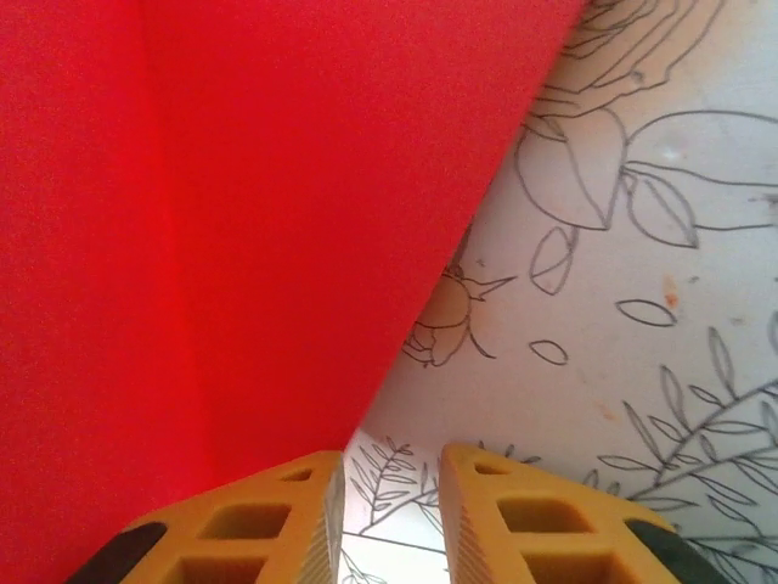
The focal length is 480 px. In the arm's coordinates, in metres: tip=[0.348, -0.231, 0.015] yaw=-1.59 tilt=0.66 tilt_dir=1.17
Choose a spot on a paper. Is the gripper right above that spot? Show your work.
Paper: pixel (592, 340)
Going straight down, the gripper lands at: (414, 454)
Gap right in the image ≈ 0.033 m
Gap up in the image ≈ 0.031 m
Image right, in the arm's axes = (cos(yaw), sin(yaw)) = (cos(-1.59), sin(-1.59)) = (-0.019, -1.000)
Image up, in the arm's axes = (-sin(yaw), cos(yaw)) = (1.000, -0.019)
Move = gap right × image right + gap up × image up = 0.033 × (-0.019, -1.000) + 0.031 × (1.000, -0.019) = (0.030, -0.034) m
Target = tip + move = (0.348, -0.231) + (0.030, -0.034) = (0.378, -0.265) m
Distance to move = √(0.030² + (-0.034)²) = 0.045 m
Lined up (within 0.02 m)? 0.045 ≥ 0.02, so no
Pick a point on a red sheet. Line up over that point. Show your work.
Red sheet: pixel (244, 183)
Going straight down, the gripper lands at: (414, 454)
Gap right in the image ≈ -0.027 m
Gap up in the image ≈ 0.055 m
Image right, in the arm's axes = (cos(yaw), sin(yaw)) = (cos(-1.59), sin(-1.59)) = (-0.019, -1.000)
Image up, in the arm's axes = (-sin(yaw), cos(yaw)) = (1.000, -0.019)
Move = gap right × image right + gap up × image up = -0.027 × (-0.019, -1.000) + 0.055 × (1.000, -0.019) = (0.056, 0.026) m
Target = tip + move = (0.348, -0.231) + (0.056, 0.026) = (0.404, -0.205) m
Distance to move = √(0.056² + 0.026²) = 0.062 m
Already lined up (within 0.02 m)? 0.062 ≥ 0.02, so no
